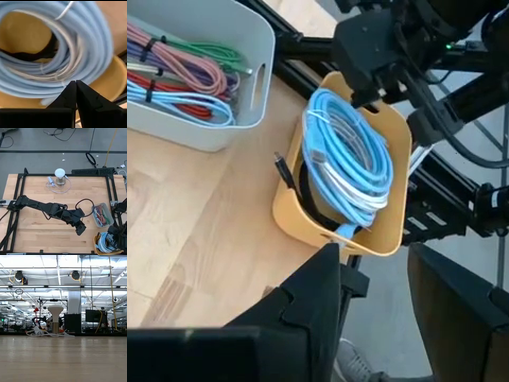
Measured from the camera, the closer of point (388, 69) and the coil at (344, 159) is point (388, 69).
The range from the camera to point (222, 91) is 14.5 inches.
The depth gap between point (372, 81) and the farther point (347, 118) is 4.4 inches.
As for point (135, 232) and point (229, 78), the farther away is point (229, 78).
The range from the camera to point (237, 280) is 14.0 inches.
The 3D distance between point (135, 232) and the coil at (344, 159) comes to 8.1 inches.
